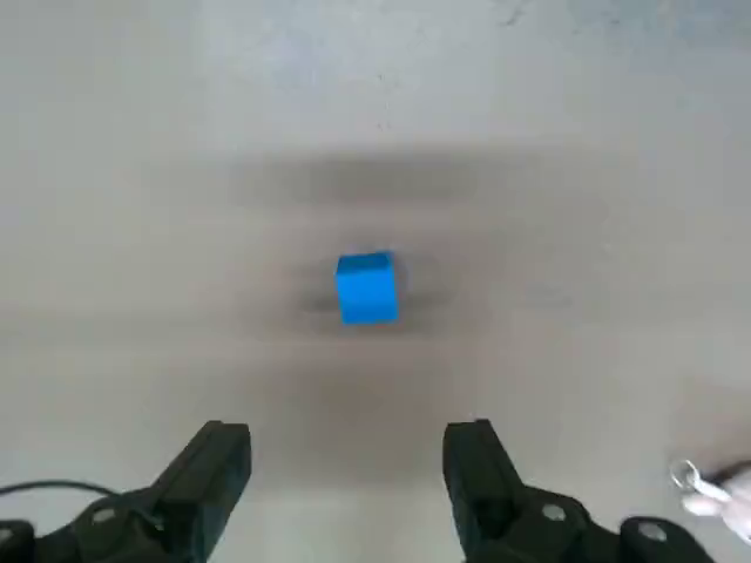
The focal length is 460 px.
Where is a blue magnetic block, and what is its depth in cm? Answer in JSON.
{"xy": [366, 278], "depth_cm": 28.2}
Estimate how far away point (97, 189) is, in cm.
29.3
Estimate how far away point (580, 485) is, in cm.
39.4
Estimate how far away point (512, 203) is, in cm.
30.1
